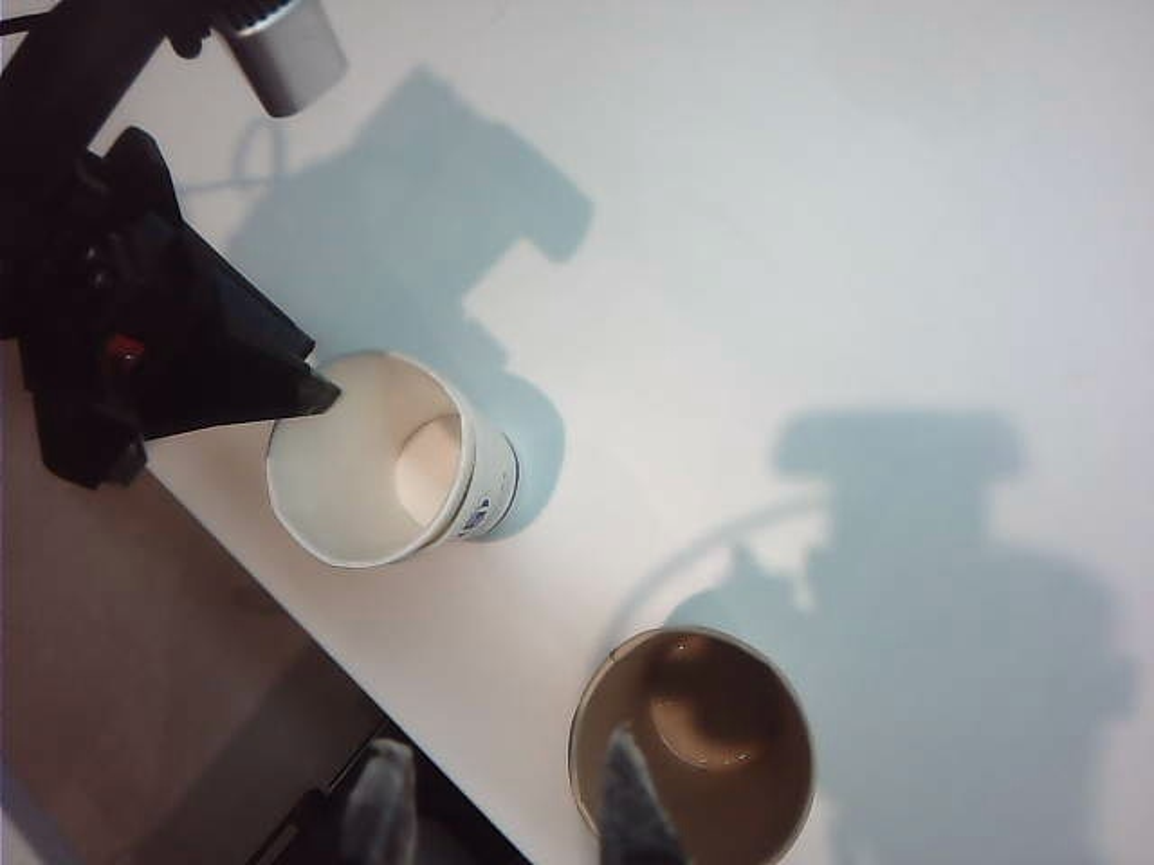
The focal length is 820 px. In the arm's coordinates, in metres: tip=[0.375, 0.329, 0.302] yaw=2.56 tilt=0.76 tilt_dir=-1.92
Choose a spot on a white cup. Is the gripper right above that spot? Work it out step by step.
White cup: at (393, 473)
Where the gripper would land: (702, 633)
Gap right in the picture ≈ -0.145 m
Gap up in the picture ≈ 0.068 m
Picture right, in the arm's axes = (cos(yaw), sin(yaw)) = (cos(2.56), sin(2.56)) = (-0.836, 0.549)
Picture up, in the arm's axes = (-sin(yaw), cos(yaw)) = (-0.549, -0.836)
Move = gap right × picture right + gap up × picture up = -0.145 × (-0.836, 0.549) + 0.068 × (-0.549, -0.836) = (0.084, -0.136) m
New position = tip + move = (0.375, 0.329) + (0.084, -0.136) = (0.459, 0.193) m
Length of the move = √(0.084² + (-0.136)²) = 0.160 m
Lined up (within 0.02 m)? 0.160 ≥ 0.02, so no
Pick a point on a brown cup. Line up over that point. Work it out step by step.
Brown cup: at (714, 719)
Where the gripper would land: (702, 633)
Gap right in the picture ≈ 0.004 m
Gap up in the picture ≈ -0.033 m
Picture right, in the arm's axes = (cos(yaw), sin(yaw)) = (cos(2.56), sin(2.56)) = (-0.836, 0.549)
Picture up, in the arm's axes = (-sin(yaw), cos(yaw)) = (-0.549, -0.836)
Move = gap right × picture right + gap up × picture up = 0.004 × (-0.836, 0.549) + (-0.033) × (-0.549, -0.836) = (0.015, 0.030) m
New position = tip + move = (0.375, 0.329) + (0.015, 0.030) = (0.390, 0.359) m
Length of the move = √(0.015² + 0.030²) = 0.034 m
Already lined up (within 0.02 m)? 0.034 ≥ 0.02, so no
